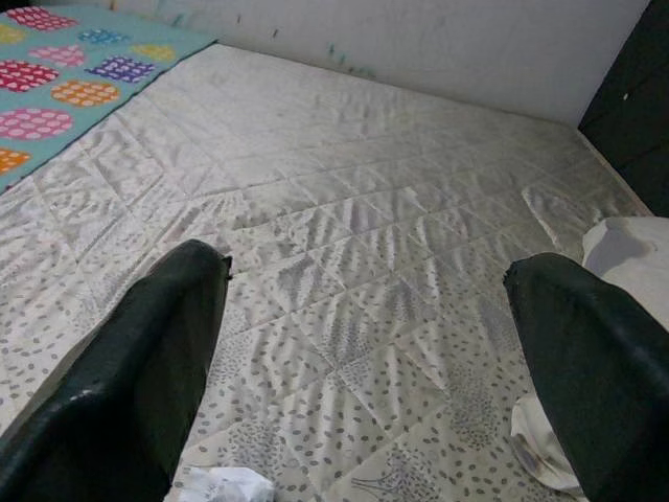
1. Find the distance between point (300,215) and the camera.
Close to 72 centimeters.
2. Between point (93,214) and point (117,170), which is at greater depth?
That's point (117,170).
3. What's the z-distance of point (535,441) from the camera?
Looks like 44 centimeters.
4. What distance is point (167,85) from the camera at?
102 centimeters.
